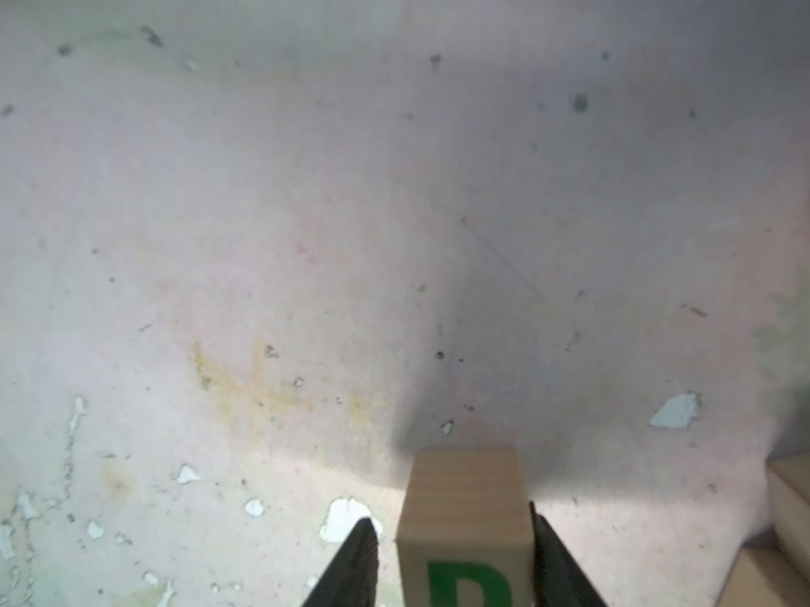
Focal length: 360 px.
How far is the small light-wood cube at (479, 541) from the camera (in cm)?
7.6
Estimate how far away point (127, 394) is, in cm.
10.7
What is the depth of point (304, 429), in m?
0.10
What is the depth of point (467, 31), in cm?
7.2
